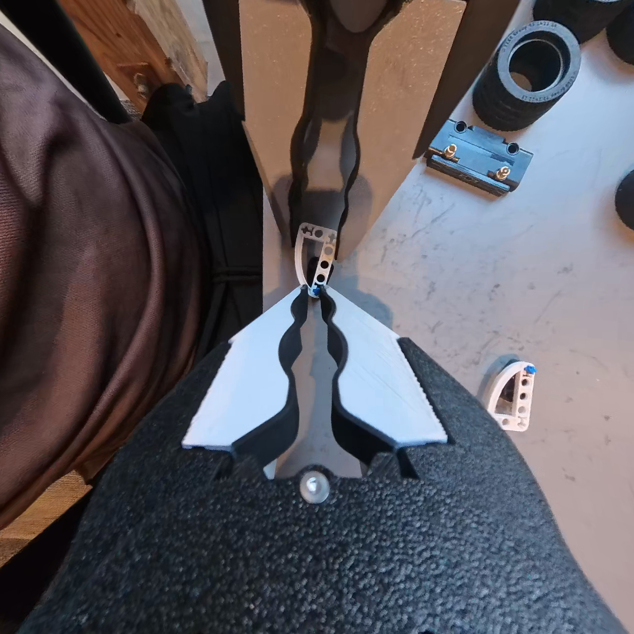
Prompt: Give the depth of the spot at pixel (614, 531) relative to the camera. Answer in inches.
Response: 6 in

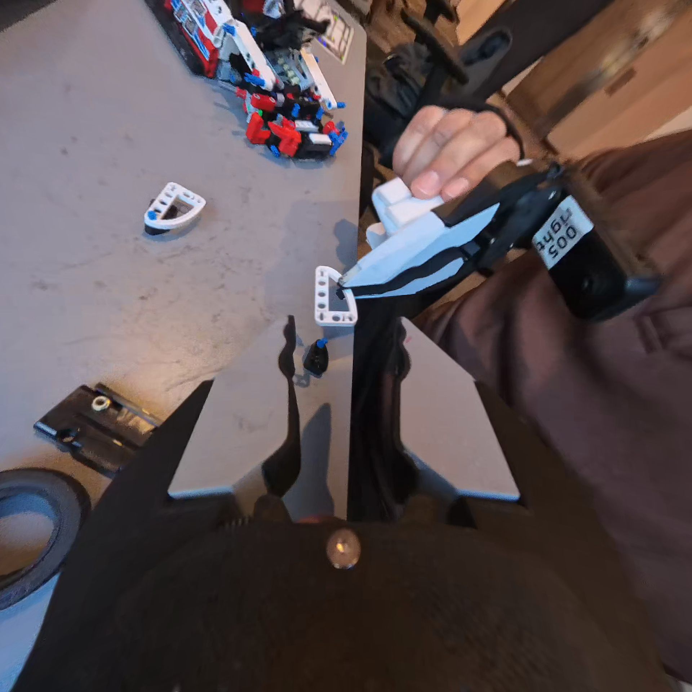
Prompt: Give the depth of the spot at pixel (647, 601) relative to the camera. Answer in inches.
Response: 6 in

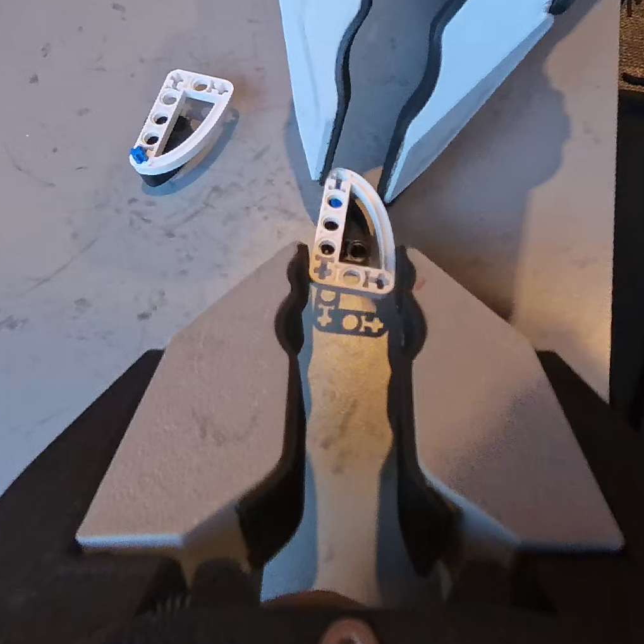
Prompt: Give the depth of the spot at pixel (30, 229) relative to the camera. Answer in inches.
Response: 7 in

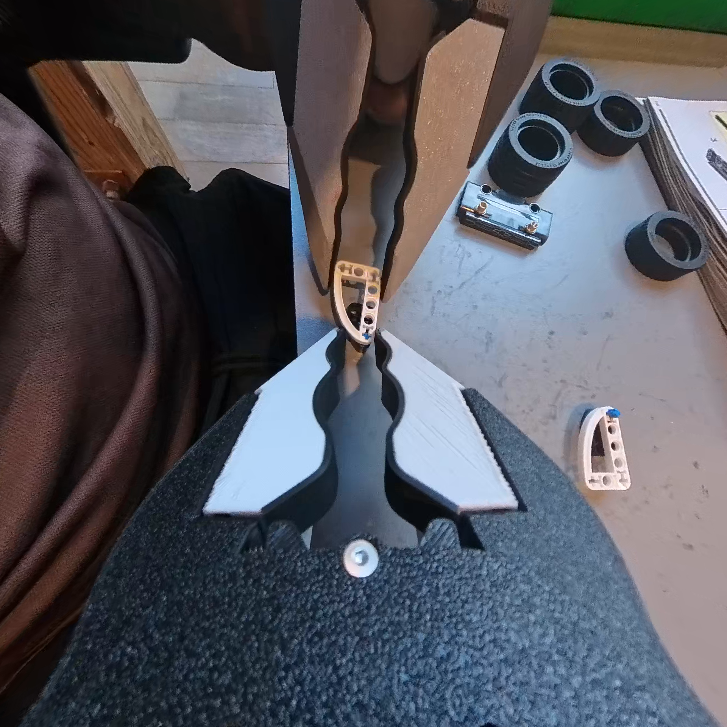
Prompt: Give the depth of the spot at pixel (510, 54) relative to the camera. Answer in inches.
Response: 4 in

